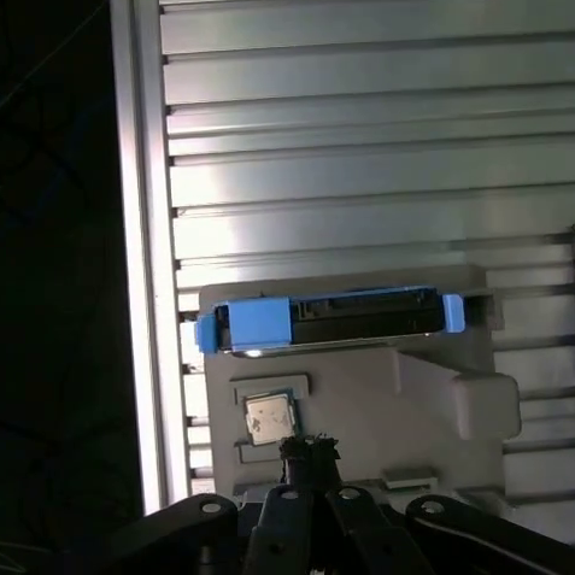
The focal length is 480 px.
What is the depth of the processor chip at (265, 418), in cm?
33.6
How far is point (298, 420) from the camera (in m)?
0.354
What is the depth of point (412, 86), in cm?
36.9
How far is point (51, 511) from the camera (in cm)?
118.0
